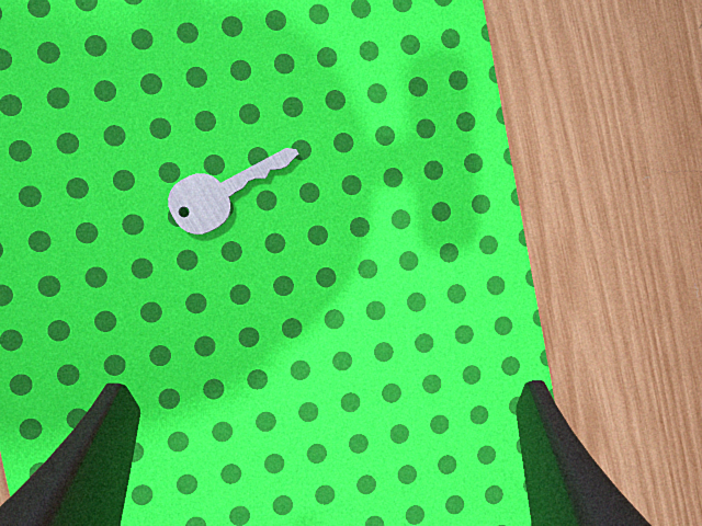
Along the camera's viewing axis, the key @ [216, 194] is 7.9 inches out.
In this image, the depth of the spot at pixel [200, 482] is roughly 8.1 inches.
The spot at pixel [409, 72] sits 8.4 inches from the camera.
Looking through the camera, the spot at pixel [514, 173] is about 8.7 inches away.
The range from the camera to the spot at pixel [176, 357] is 8.0 inches.
